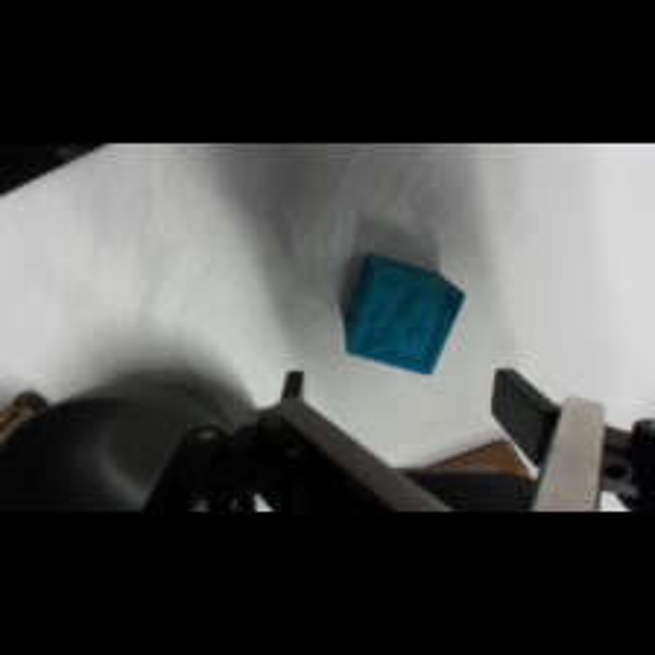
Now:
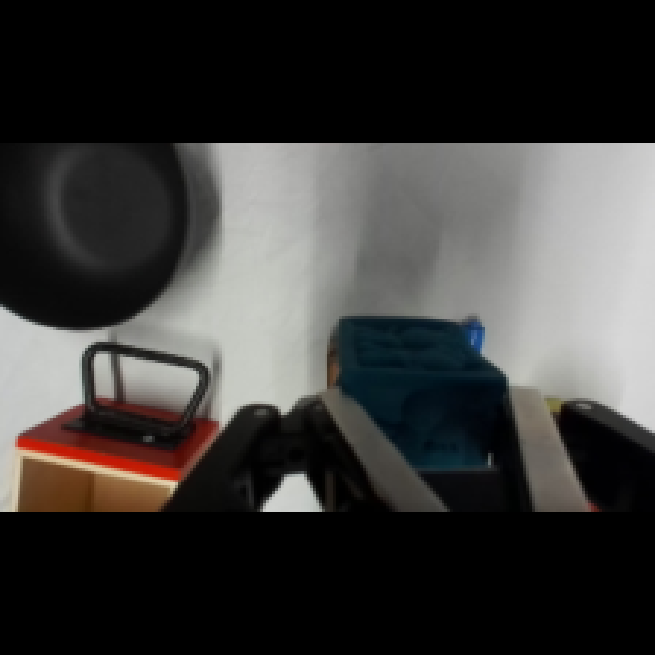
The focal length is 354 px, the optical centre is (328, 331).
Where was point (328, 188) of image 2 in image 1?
[351, 355]
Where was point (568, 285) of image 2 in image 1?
[632, 345]
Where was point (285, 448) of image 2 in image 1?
on the gripper
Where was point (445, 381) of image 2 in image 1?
moved
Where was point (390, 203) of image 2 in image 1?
hidden
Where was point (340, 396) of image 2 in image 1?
on the gripper
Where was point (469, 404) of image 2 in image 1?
moved
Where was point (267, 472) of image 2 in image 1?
on the gripper
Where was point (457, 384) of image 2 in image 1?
moved
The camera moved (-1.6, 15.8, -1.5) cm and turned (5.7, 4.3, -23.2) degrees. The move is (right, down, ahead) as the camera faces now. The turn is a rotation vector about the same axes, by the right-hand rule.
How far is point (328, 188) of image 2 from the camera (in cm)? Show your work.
In image 1: (351, 355)
Lens distortion: small
Without the rotation = (351, 355) rotated by (-5.7, -4.3, 23.2) degrees = (307, 392)
Shift in y = 392 - 188 = 204 px
Pixels from centre = 392 - 331 = 61 px
Depth = (focal length × move down - pixels from centre × move ahead) / shift = (354 × 15.8 - 61 × (-1.5)) / 204 = (5593.2 - (-91.5)) / 204 = 5684.7 / 204 = 27.9 cm
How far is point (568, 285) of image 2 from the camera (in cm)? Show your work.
In image 1: (632, 345)
Lens distortion: small
Without the rotation = (632, 345) rotated by (-5.7, -4.3, 23.2) degrees = (561, 488)
Shift in y = 488 - 285 = 203 px
Pixels from centre = 488 - 331 = 157 px
Depth = (focal length × move down - pixels from centre × move ahead) / shift = (354 × 15.8 - 157 × (-1.5)) / 203 = (5593.2 - (-235.5)) / 203 = 5828.7 / 203 = 28.7 cm
